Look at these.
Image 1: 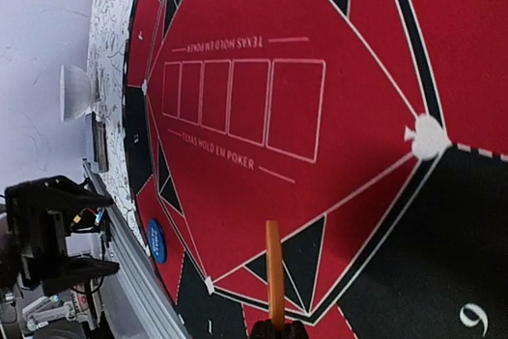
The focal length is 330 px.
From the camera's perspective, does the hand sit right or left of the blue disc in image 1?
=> Right.
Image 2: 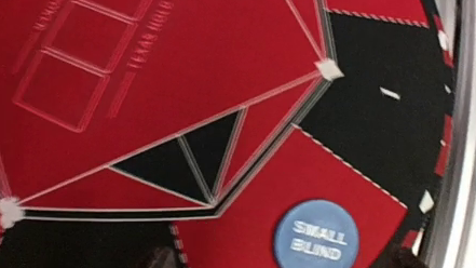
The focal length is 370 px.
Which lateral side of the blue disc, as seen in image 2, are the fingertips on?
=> Left.
